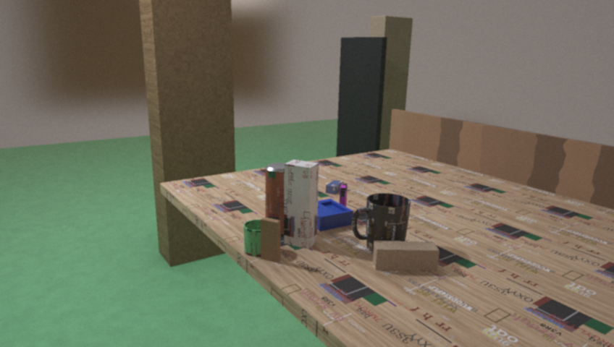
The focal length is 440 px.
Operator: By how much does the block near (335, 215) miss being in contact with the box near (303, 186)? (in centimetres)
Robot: 4.8 centimeters
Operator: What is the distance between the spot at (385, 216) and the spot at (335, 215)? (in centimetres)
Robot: 14.8 centimeters
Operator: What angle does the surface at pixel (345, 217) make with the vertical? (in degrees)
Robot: 0 degrees
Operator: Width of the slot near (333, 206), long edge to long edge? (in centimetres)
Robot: 3.0 centimeters
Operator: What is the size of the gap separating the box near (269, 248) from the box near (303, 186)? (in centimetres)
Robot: 6.2 centimeters
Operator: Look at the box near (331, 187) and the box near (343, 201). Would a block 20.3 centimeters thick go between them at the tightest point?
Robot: No
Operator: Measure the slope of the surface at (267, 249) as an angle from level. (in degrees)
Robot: 90 degrees
